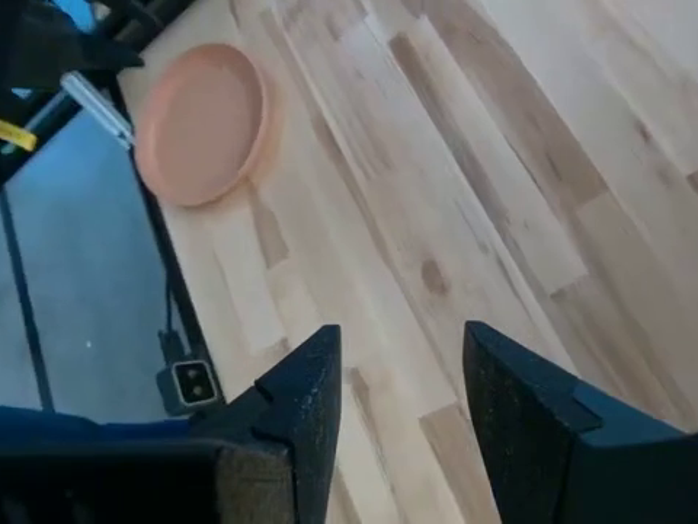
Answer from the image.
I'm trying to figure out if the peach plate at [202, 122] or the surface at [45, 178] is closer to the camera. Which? peach plate at [202, 122]
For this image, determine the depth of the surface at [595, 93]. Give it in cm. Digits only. 36.6
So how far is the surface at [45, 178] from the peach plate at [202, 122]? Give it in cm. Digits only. 198.4
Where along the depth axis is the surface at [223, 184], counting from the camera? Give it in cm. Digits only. 51.6
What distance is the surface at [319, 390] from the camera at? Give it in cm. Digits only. 7.3
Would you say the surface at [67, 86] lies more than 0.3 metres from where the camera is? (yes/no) yes
